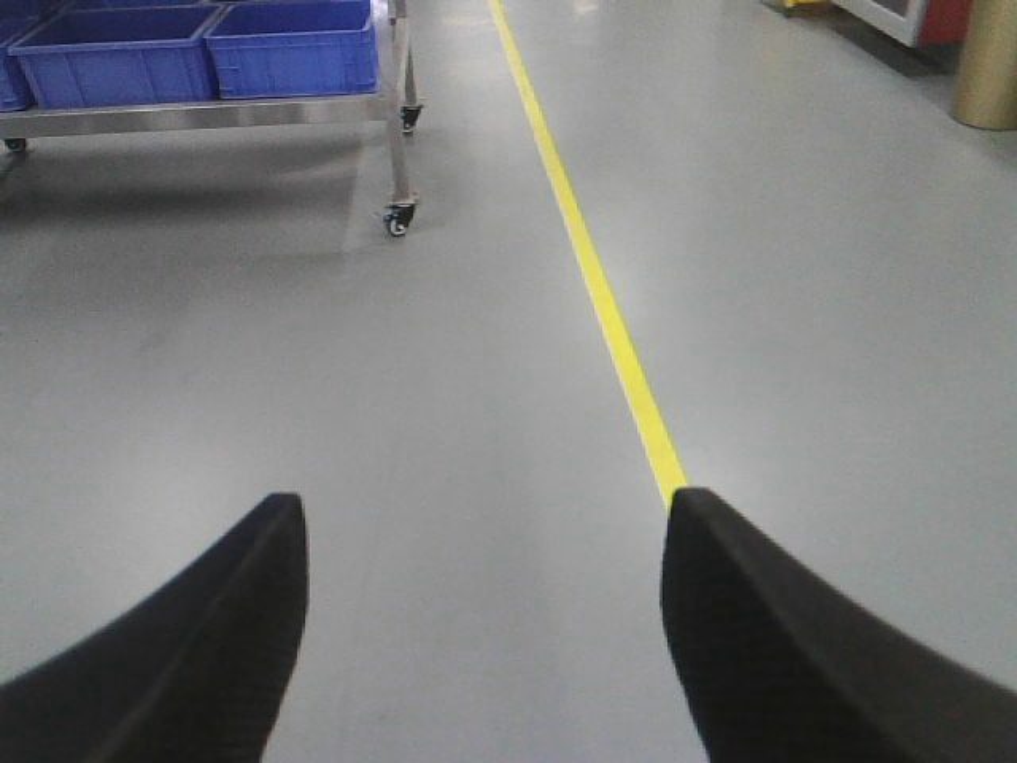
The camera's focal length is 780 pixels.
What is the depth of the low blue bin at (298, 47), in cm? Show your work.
Actual size ≈ 40.7 cm
Edge pixels: (212, 51), (376, 45)
Apparent size = √((376 − 212)² + (51 − 45)²) = 164 px
Depth = focal length × actual size ÷ apparent size = 780 × 40.7 ÷ 164 = 193.6 cm
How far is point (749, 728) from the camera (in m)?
0.092
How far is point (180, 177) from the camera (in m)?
2.571
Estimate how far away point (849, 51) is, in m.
3.323
